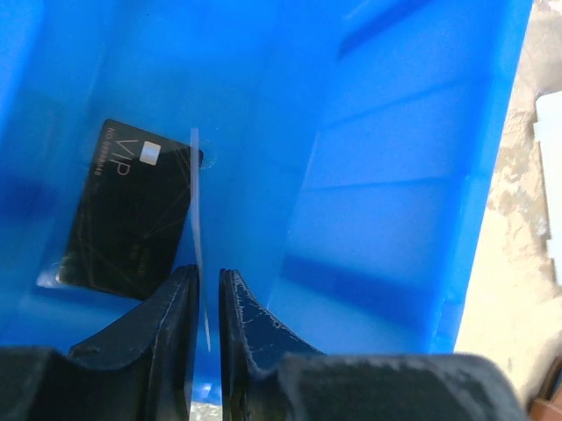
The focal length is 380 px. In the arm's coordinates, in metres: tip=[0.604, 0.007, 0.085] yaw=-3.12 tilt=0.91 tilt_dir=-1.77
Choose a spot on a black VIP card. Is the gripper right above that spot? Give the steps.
Black VIP card: pixel (131, 215)
Spot straight below the gripper: (185, 262)
Gap right in the picture ≈ -0.028 m
Gap up in the picture ≈ 0.025 m
Picture right, in the arm's axes = (cos(yaw), sin(yaw)) = (cos(-3.12), sin(-3.12)) = (-1.000, -0.022)
Picture up, in the arm's axes = (-sin(yaw), cos(yaw)) = (0.022, -1.000)
Move = gap right · picture right + gap up · picture up = -0.028 · (-1.000, -0.022) + 0.025 · (0.022, -1.000) = (0.029, -0.024) m
Goal = tip + move = (0.604, 0.007) + (0.029, -0.024) = (0.633, -0.017) m
Distance to move = √(0.029² + (-0.024)²) = 0.038 m
Lined up (within 0.02 m)? 0.038 ≥ 0.02, so no
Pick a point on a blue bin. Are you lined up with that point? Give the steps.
Blue bin: pixel (340, 94)
Spot straight below the gripper: (185, 262)
Gap right in the picture ≈ 0.085 m
Gap up in the picture ≈ 0.095 m
Picture right, in the arm's axes = (cos(yaw), sin(yaw)) = (cos(-3.12), sin(-3.12)) = (-1.000, -0.022)
Picture up, in the arm's axes = (-sin(yaw), cos(yaw)) = (0.022, -1.000)
Move = gap right · picture right + gap up · picture up = 0.085 · (-1.000, -0.022) + 0.095 · (0.022, -1.000) = (-0.083, -0.097) m
Goal = tip + move = (0.604, 0.007) + (-0.083, -0.097) = (0.521, -0.090) m
Distance to move = √((-0.083)² + (-0.097)²) = 0.128 m
Lined up (within 0.02 m)? 0.128 ≥ 0.02, so no
